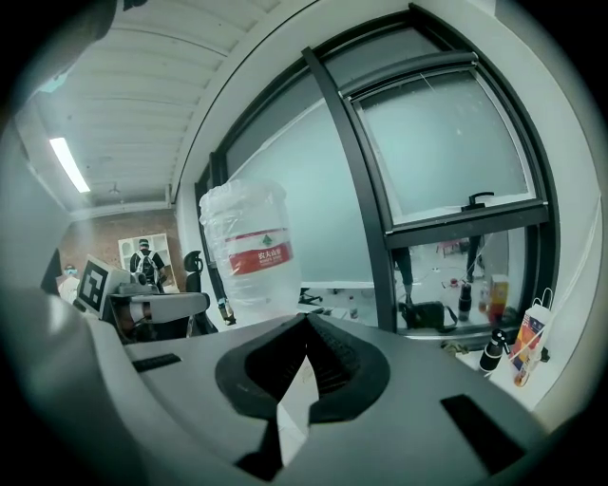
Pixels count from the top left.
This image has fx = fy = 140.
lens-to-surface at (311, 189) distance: 89 cm.
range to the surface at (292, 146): 92 cm.
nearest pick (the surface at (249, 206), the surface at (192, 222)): The surface at (249, 206).
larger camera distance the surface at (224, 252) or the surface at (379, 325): The surface at (379, 325).
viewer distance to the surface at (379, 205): 61 cm.
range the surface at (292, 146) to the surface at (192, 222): 232 cm.
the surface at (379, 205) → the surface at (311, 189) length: 45 cm.
